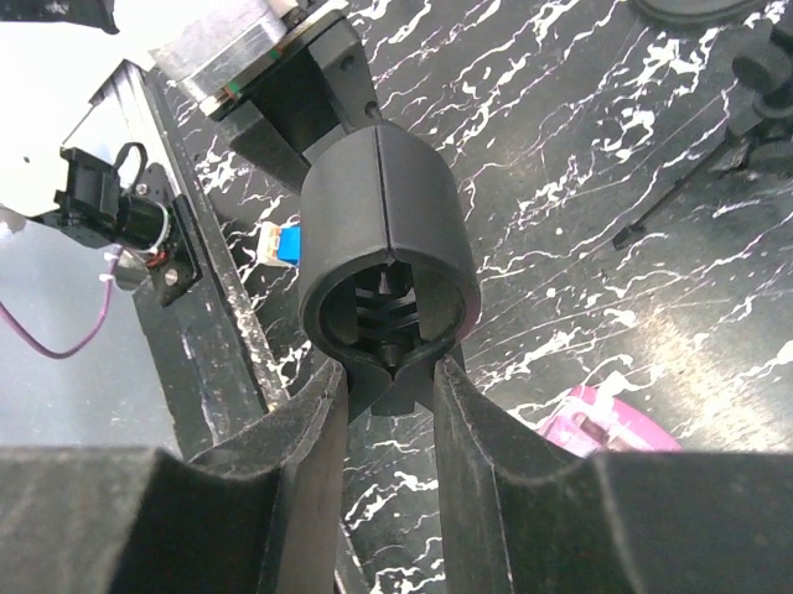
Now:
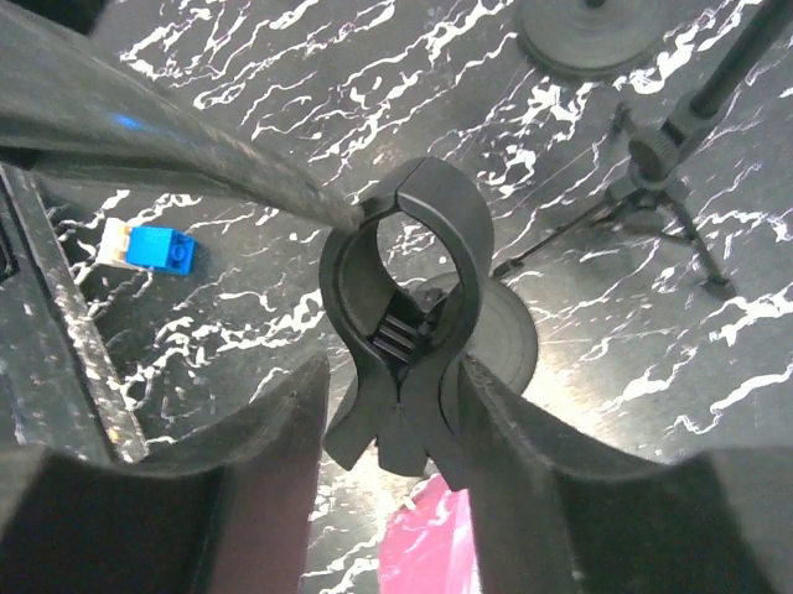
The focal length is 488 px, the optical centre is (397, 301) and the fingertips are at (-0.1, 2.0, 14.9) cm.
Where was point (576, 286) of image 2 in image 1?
[710, 243]
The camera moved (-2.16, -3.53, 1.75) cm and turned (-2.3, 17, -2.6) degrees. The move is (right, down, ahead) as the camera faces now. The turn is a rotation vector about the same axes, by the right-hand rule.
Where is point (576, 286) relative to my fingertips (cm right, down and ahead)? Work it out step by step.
In image 1: (710, 243)
Lens distortion: small
Without the rotation = (710, 243) rotated by (2.3, -17, 2.6) degrees = (537, 241)
Disparity in y = 241 - 286 = -45 px
Pixels from centre = 241 - 301 = -60 px
Depth = (focal length * move down - pixels from centre * move ahead) / disparity = (488 * (-3.53) - (-60) * 1.75) / (-45) = (-1722.64 - (-105)) / (-45) = -1617.64 / (-45) = 35.9 cm
Right of the camera = (x - centre x) * depth / focal length = (576 - 397) * 35.9 / 488 = 13.2 cm
Down from the camera = (y - centre y) * depth / focal length = (286 - 301) * 35.9 / 488 = -1.1 cm
From the fingertips = (right, down, depth) - fingertips = (13.2, -1.1, 35.9) - (-0.1, 2.0, 14.9) = (13.3, -3.1, 21.0) cm
Is that point where the fingertips would close? no
